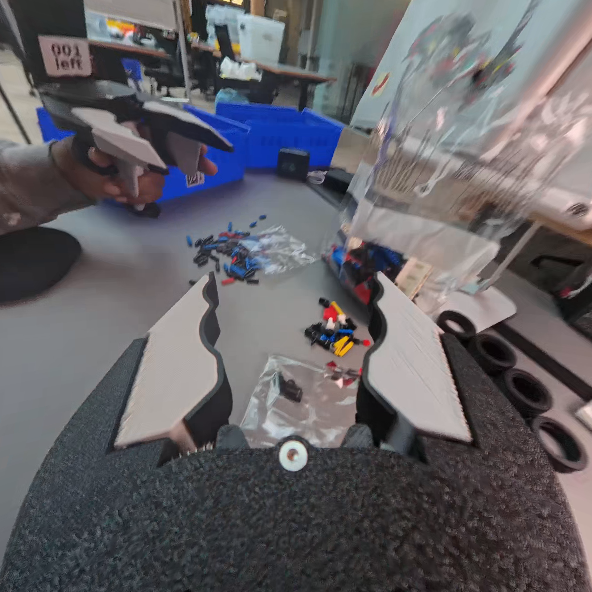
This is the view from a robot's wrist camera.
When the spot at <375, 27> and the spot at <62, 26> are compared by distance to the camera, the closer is the spot at <62, 26>.
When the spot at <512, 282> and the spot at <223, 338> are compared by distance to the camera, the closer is the spot at <223, 338>.
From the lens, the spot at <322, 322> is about 290 mm away.
